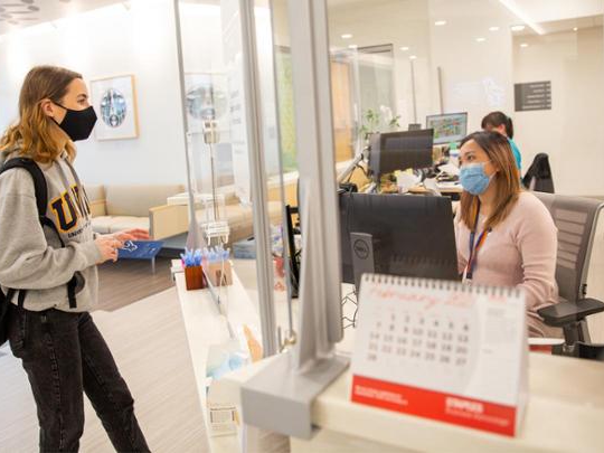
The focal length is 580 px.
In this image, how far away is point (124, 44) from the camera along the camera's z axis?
7459mm

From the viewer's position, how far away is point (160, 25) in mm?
7087

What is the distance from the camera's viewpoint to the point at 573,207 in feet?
7.56

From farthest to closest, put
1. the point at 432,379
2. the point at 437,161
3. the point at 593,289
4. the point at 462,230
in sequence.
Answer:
the point at 437,161 → the point at 593,289 → the point at 462,230 → the point at 432,379

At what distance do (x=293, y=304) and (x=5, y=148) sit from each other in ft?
4.32

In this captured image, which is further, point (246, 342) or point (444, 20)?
point (444, 20)

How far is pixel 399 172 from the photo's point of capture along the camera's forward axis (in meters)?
2.79

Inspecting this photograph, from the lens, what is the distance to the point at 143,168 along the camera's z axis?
25.2 ft

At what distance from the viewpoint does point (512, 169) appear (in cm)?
188

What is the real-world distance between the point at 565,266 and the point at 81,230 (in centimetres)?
182

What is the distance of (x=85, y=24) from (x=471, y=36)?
5.05m

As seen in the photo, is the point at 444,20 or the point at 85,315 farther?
the point at 444,20

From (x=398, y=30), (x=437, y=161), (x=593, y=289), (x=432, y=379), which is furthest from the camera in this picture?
(x=398, y=30)

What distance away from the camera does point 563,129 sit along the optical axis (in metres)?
7.26

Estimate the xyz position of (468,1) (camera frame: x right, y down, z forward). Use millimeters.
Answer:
(1994, -2702, 7031)

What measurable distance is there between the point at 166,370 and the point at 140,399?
40 centimetres

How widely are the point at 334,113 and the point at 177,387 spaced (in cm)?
282

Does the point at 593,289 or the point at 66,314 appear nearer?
the point at 66,314

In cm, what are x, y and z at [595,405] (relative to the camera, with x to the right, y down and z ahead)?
(37, 23, 75)

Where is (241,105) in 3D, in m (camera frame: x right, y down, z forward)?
(-0.23, -0.45, 2.13)

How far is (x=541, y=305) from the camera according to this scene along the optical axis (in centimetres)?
185

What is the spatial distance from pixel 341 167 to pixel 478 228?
69cm

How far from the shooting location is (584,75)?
273 inches
